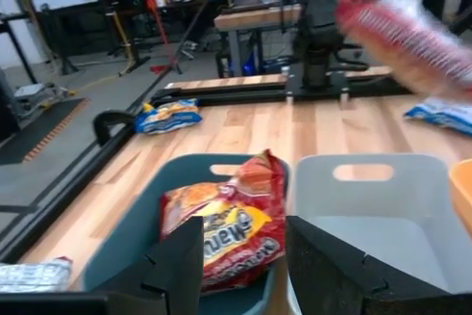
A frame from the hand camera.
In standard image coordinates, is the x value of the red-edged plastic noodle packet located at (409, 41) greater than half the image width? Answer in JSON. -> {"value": "yes"}
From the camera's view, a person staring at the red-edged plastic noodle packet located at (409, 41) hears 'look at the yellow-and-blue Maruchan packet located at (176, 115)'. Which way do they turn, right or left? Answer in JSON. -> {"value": "left"}
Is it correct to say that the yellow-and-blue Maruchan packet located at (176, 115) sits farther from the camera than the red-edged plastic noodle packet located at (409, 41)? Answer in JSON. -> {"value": "yes"}
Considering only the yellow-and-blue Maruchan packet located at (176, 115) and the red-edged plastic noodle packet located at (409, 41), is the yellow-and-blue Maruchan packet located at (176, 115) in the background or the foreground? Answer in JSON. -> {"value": "the background"}
